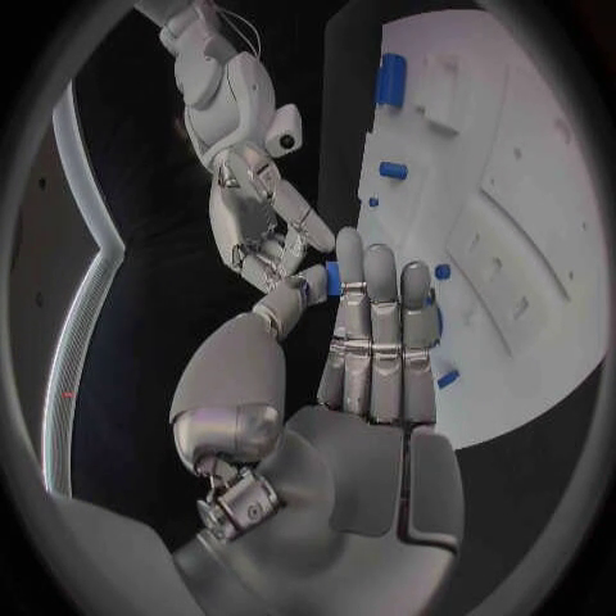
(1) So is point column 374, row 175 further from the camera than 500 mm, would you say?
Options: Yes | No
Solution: No
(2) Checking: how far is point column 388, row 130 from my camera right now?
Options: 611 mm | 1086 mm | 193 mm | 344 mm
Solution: 193 mm
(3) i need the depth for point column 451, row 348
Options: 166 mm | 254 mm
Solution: 166 mm
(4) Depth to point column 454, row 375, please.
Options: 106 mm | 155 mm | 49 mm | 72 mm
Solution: 155 mm
